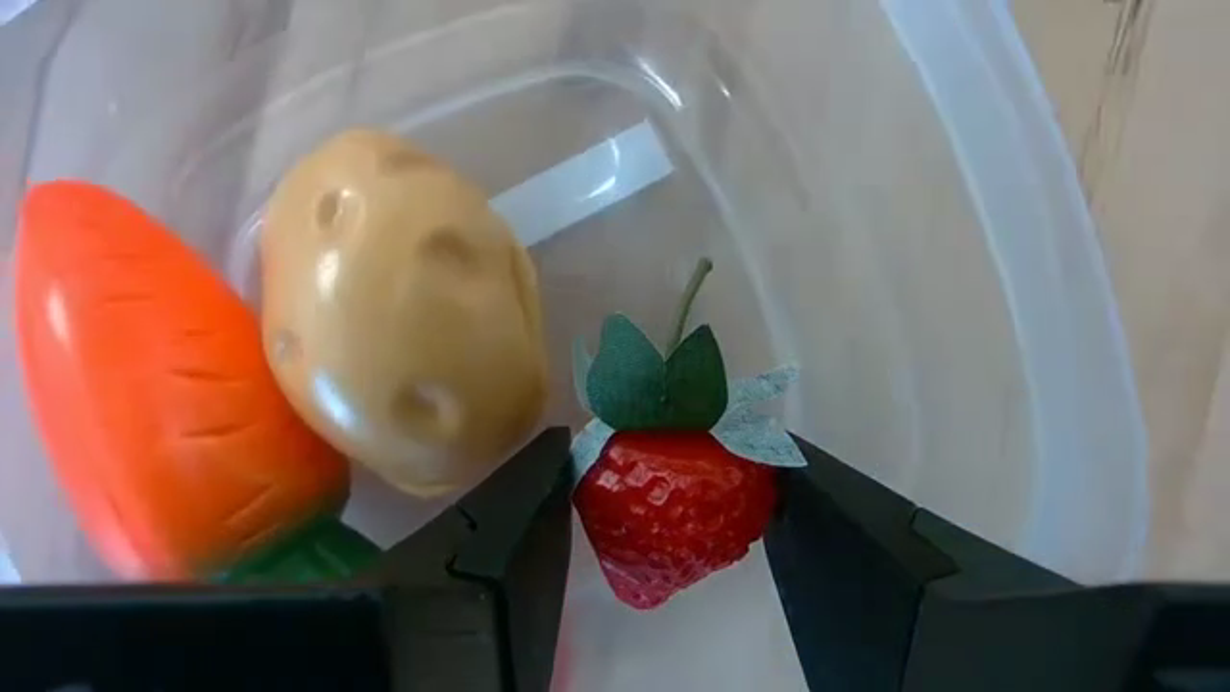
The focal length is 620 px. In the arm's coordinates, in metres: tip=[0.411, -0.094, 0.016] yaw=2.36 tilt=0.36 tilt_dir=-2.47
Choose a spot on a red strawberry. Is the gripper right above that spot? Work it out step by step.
Red strawberry: at (677, 498)
Spot straight below the gripper: (677, 460)
Gap right in the image ≈ -0.004 m
Gap up in the image ≈ -0.001 m
Image right, in the arm's axes = (cos(yaw), sin(yaw)) = (cos(2.36), sin(2.36)) = (-0.710, 0.704)
Image up, in the arm's axes = (-sin(yaw), cos(yaw)) = (-0.704, -0.710)
Move = gap right * image right + gap up * image up = -0.004 * (-0.710, 0.704) + (-0.001) * (-0.704, -0.710) = (0.004, -0.002) m
Target = tip + move = (0.411, -0.094) + (0.004, -0.002) = (0.415, -0.096) m
Distance to move = sqrt(0.004^2 + (-0.002)^2) = 0.004 m
Lined up (within 0.02 m)? 0.004 < 0.02, so yes
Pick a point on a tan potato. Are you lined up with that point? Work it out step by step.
Tan potato: at (404, 310)
Spot straight below the gripper: (677, 460)
Gap right in the image ≈ -0.042 m
Gap up in the image ≈ 0.025 m
Image right, in the arm's axes = (cos(yaw), sin(yaw)) = (cos(2.36), sin(2.36)) = (-0.710, 0.704)
Image up, in the arm's axes = (-sin(yaw), cos(yaw)) = (-0.704, -0.710)
Move = gap right * image right + gap up * image up = -0.042 * (-0.710, 0.704) + 0.025 * (-0.704, -0.710) = (0.012, -0.047) m
Target = tip + move = (0.411, -0.094) + (0.012, -0.047) = (0.423, -0.141) m
Distance to move = sqrt(0.012^2 + (-0.047)^2) = 0.049 m
Lined up (within 0.02 m)? 0.049 >= 0.02, so no
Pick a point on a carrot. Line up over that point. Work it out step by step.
Carrot: at (198, 473)
Spot straight below the gripper: (677, 460)
Gap right in the image ≈ -0.072 m
Gap up in the image ≈ 0.002 m
Image right, in the arm's axes = (cos(yaw), sin(yaw)) = (cos(2.36), sin(2.36)) = (-0.710, 0.704)
Image up, in the arm's axes = (-sin(yaw), cos(yaw)) = (-0.704, -0.710)
Move = gap right * image right + gap up * image up = -0.072 * (-0.710, 0.704) + 0.002 * (-0.704, -0.710) = (0.050, -0.052) m
Target = tip + move = (0.411, -0.094) + (0.050, -0.052) = (0.461, -0.146) m
Distance to move = sqrt(0.050^2 + (-0.052)^2) = 0.072 m
Already lined up (within 0.02 m)? 0.072 >= 0.02, so no
